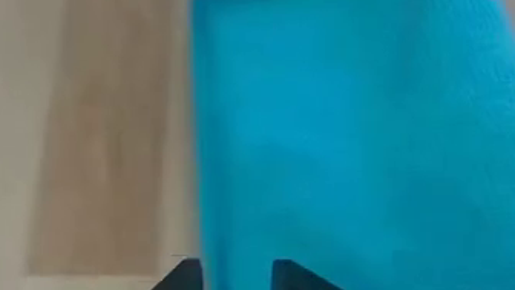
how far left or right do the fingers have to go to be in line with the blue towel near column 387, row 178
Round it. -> right 5cm
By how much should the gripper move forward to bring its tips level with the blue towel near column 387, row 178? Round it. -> around 4cm
